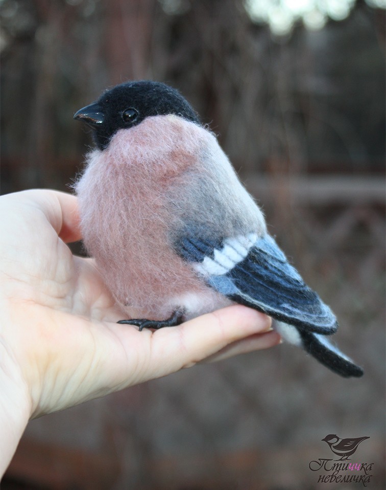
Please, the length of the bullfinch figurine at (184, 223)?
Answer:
Roughly 150mm.
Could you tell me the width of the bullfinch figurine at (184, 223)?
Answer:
That'd be about 68mm.
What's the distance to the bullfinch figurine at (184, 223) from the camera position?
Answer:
Roughly 272mm from the viewpoint.
